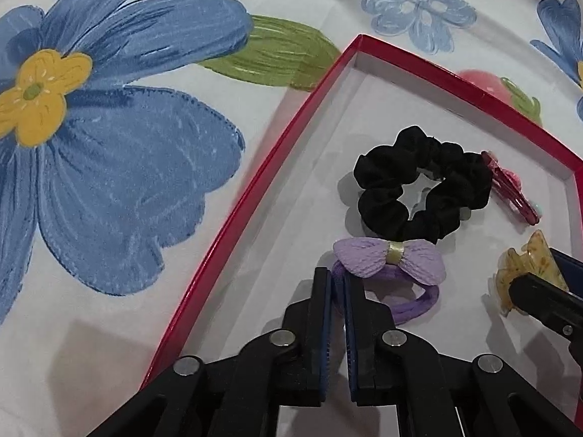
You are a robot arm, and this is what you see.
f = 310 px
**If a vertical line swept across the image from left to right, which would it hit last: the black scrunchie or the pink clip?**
The pink clip

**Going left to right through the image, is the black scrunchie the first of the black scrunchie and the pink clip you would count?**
Yes

